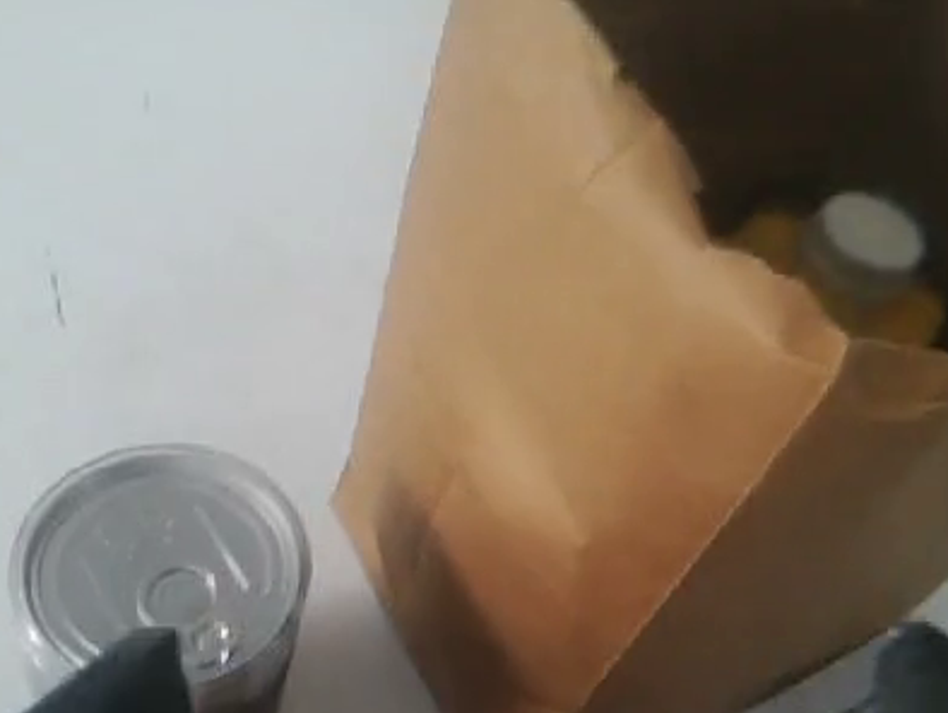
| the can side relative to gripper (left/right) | Left |
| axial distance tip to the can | 172 millimetres |
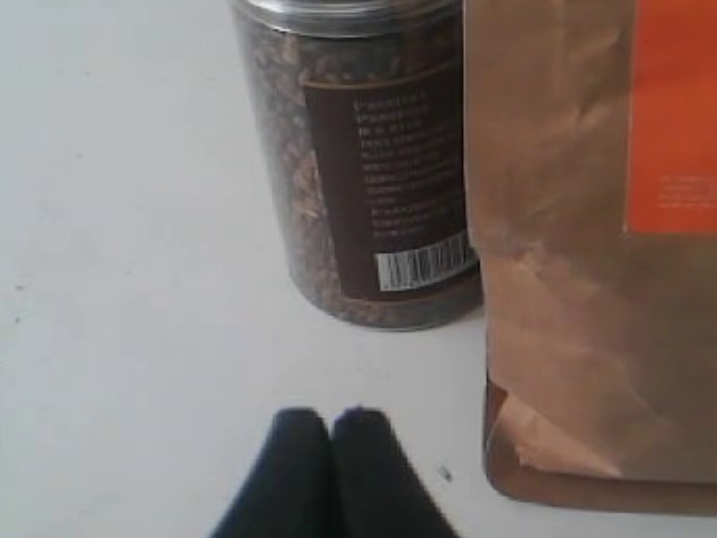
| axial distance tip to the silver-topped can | 134 millimetres |
